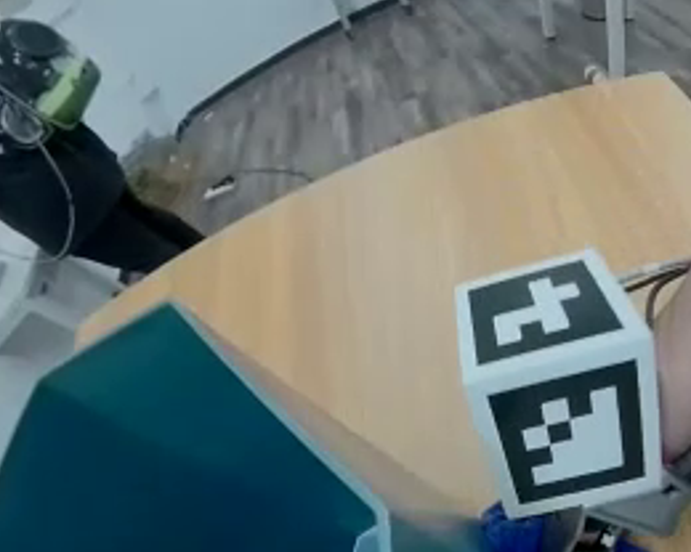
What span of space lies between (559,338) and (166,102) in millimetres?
4519

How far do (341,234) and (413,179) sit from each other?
12.6 centimetres

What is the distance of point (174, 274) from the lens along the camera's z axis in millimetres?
768

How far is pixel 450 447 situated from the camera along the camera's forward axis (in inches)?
13.16

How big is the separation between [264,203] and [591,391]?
240.3 centimetres

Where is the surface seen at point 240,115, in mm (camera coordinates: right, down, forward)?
(-866, -1313, 3457)

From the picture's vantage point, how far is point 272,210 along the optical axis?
0.71m

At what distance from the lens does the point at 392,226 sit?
0.55 metres

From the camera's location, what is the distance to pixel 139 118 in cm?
353.7

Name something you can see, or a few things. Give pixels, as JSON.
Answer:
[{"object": "trash bin", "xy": [155, 524]}]

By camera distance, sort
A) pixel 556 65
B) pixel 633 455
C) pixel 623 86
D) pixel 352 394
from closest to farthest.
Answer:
pixel 633 455, pixel 352 394, pixel 623 86, pixel 556 65

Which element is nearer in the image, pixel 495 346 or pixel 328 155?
pixel 495 346

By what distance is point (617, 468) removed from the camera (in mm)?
110

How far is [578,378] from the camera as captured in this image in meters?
0.11

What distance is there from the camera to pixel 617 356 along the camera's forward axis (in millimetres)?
102

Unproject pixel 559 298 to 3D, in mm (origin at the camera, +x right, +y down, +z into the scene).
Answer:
(76, 5, 132)

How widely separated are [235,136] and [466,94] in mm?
1808

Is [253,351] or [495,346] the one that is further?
[253,351]
